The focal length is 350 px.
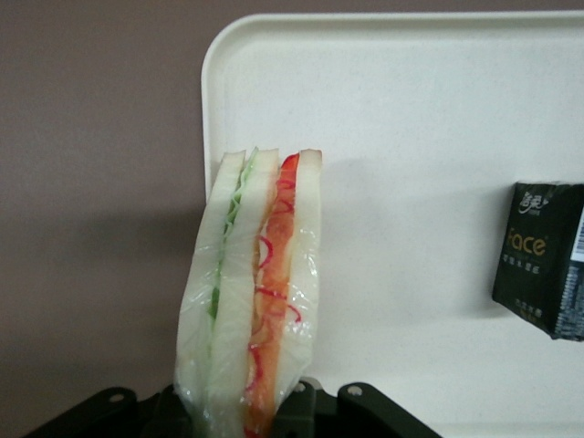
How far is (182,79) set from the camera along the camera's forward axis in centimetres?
20.7

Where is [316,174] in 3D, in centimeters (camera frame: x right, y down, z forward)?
(0.9, -2.0, 14.6)

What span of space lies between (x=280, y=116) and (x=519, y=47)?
0.144m

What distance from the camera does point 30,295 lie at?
0.724 feet

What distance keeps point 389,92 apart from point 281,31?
71 millimetres

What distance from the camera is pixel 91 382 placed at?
22.8 centimetres

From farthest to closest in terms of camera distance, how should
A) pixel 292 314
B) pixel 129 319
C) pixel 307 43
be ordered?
pixel 129 319 > pixel 307 43 > pixel 292 314

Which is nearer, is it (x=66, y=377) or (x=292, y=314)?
(x=292, y=314)

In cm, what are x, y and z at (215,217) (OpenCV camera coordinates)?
(-3.1, -0.2, 13.8)

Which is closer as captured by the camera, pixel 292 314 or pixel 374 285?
pixel 292 314

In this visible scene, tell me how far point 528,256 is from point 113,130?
243 mm

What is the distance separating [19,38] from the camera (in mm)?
203

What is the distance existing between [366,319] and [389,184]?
8.5cm

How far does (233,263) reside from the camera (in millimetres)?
121

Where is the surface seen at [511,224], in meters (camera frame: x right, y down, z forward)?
(0.125, 0.001, 0.203)

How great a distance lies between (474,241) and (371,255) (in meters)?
0.063

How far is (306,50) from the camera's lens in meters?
0.203

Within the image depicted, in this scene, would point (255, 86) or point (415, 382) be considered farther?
point (415, 382)

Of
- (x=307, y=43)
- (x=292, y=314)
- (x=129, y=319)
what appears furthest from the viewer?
(x=129, y=319)

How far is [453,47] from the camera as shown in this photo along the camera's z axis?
203mm

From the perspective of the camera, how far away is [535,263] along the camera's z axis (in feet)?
0.587

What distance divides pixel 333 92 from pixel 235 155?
7.9 cm

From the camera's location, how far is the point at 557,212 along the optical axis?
0.552 ft
